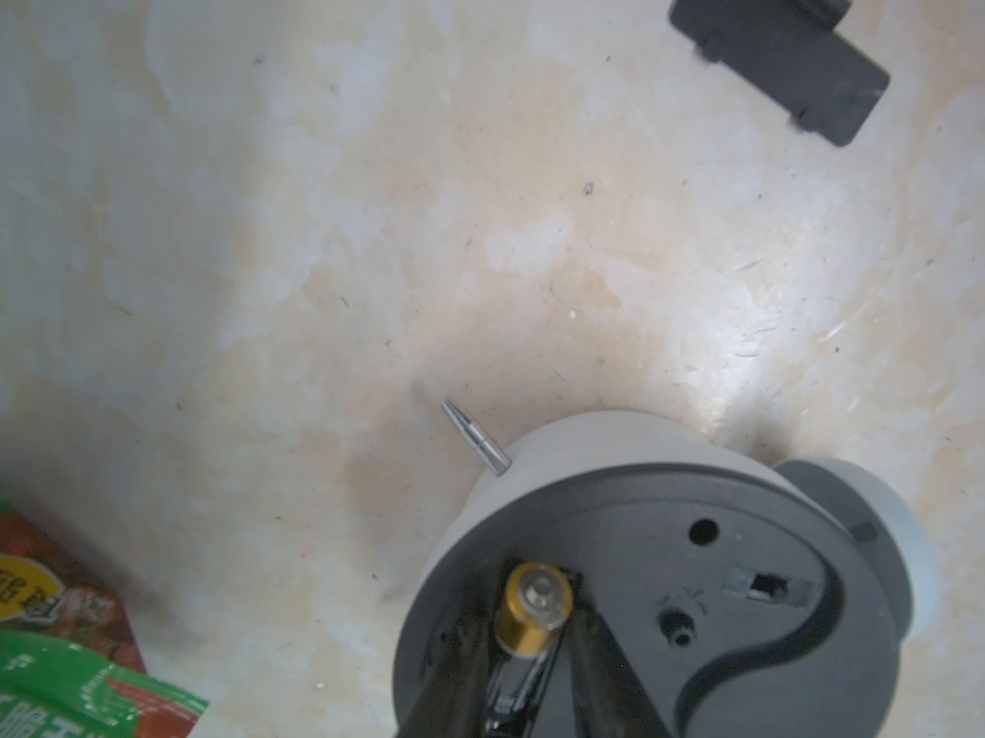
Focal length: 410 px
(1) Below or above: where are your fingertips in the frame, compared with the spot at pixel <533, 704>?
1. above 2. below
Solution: 1
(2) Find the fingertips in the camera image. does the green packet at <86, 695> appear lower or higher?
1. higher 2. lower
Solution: 2
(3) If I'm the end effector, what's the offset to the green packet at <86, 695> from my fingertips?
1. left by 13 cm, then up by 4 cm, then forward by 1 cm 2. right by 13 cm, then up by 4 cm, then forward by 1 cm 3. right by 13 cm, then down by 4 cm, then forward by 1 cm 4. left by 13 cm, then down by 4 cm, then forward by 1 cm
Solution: 4
